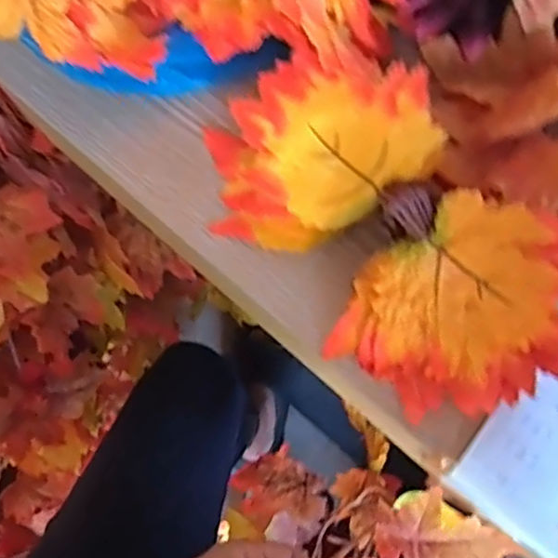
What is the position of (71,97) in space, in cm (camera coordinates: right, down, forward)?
(-13.6, -11.7, 42.8)

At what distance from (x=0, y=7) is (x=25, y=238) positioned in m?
0.172

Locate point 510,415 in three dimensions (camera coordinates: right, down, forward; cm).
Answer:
(12.7, 7.6, 36.4)

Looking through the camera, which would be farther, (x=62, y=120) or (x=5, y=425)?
(x=5, y=425)

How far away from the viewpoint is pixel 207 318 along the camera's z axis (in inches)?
43.11

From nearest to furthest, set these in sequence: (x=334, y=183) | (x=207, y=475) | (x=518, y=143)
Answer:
(x=334, y=183) → (x=518, y=143) → (x=207, y=475)

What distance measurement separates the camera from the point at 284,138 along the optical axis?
37.5 centimetres

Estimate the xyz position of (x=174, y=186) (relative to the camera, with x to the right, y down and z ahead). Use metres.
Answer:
(-0.064, -0.056, 0.401)

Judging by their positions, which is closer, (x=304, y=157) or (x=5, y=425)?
(x=304, y=157)

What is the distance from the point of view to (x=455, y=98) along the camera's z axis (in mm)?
418

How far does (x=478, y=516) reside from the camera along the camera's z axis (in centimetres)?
37.2

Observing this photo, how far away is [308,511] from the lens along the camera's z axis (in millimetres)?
500

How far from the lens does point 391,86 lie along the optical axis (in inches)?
15.24

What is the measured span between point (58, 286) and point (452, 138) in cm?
34.8

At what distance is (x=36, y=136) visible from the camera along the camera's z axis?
44.3cm

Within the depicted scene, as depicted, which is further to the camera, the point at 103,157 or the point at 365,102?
the point at 103,157

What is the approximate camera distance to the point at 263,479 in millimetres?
521

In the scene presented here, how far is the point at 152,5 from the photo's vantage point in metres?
0.429

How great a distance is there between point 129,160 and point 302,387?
0.681m

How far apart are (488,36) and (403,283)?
167 millimetres

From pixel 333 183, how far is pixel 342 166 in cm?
1.0

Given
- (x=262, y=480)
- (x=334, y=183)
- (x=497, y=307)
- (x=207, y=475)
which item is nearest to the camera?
(x=497, y=307)

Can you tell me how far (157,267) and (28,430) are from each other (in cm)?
24.6
